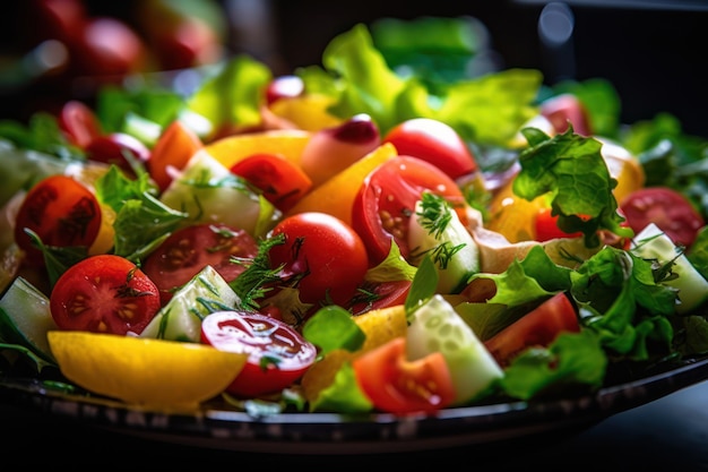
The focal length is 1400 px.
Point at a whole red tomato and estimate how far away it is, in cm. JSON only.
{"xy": [320, 257], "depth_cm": 39.5}
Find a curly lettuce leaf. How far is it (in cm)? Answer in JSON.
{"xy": [417, 96], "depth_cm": 51.2}
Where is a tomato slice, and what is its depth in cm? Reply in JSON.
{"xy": [198, 255], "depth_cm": 41.5}
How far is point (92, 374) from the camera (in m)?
0.358
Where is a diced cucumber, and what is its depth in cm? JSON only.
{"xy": [218, 197], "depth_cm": 43.3}
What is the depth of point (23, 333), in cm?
39.3
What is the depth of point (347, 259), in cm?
39.6
